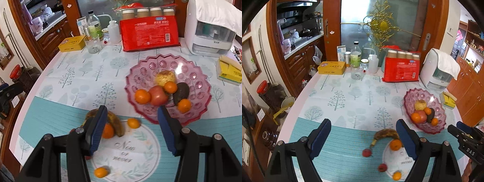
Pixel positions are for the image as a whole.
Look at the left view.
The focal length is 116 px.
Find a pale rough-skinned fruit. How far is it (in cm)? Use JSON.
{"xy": [165, 77], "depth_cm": 36.3}
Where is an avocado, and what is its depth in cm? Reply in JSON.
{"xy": [181, 93], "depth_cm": 32.8}
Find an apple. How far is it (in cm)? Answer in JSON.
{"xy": [158, 94], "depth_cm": 32.3}
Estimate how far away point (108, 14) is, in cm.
63.8
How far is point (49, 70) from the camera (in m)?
0.547
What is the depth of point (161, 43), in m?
0.532
